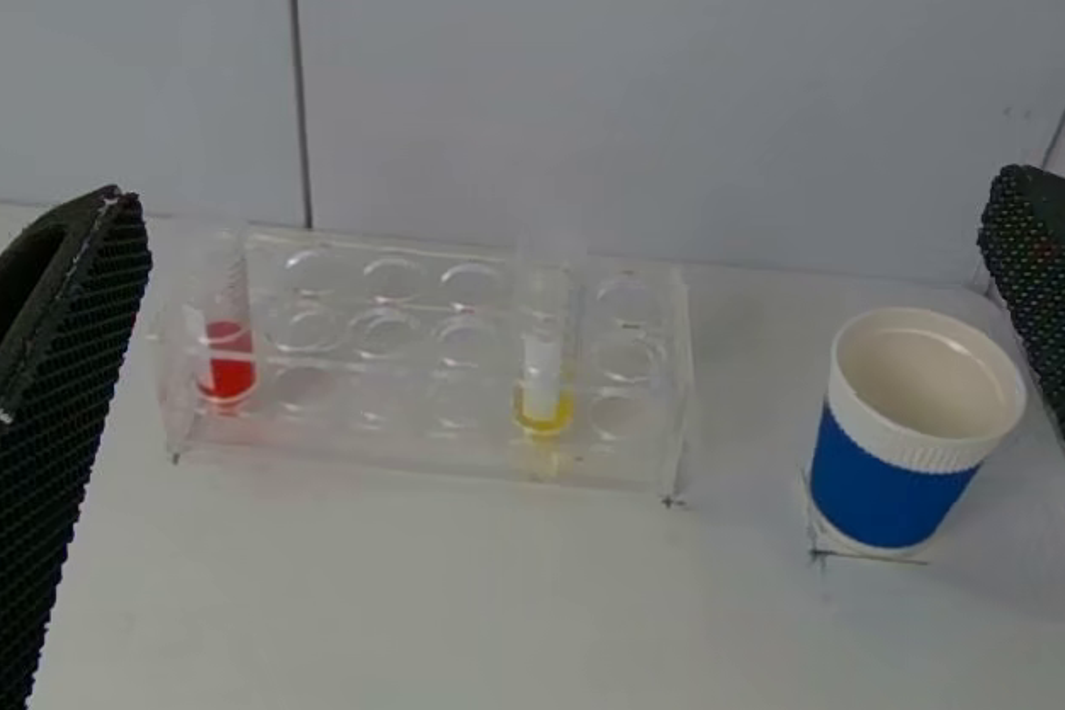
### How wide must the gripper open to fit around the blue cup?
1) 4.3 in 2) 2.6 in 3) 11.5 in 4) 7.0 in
2

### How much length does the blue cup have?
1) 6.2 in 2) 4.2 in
2

